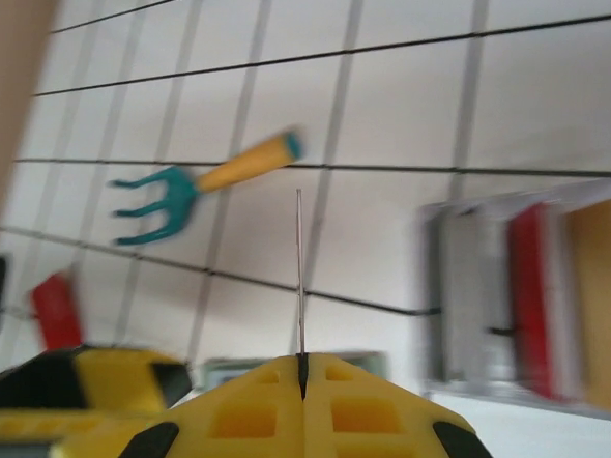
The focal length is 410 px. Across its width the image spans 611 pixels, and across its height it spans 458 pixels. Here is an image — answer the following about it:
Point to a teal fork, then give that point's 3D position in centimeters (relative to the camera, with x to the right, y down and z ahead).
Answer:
[171, 193], at (-13.1, -3.5, 39.6)

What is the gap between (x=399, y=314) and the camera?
0.912 feet

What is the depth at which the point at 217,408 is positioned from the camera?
2.69 inches

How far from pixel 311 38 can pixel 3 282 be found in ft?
0.975

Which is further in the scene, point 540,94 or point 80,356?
point 540,94

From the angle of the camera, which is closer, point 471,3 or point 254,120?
point 471,3

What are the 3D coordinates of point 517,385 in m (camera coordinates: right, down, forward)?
(0.123, 0.091, 0.239)

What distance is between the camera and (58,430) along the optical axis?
0.139 m

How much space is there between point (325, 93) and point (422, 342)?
0.209m

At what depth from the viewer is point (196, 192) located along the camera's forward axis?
38.2cm

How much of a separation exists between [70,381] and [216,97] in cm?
28.7

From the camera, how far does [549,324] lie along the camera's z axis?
0.599 ft

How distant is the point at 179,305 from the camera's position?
374 millimetres

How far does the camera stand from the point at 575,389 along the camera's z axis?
0.571 feet

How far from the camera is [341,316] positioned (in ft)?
0.977

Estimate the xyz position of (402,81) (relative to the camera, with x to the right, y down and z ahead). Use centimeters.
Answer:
(7.3, -11.1, 31.0)

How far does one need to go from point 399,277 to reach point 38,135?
1.802ft

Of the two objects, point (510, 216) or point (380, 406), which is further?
point (510, 216)
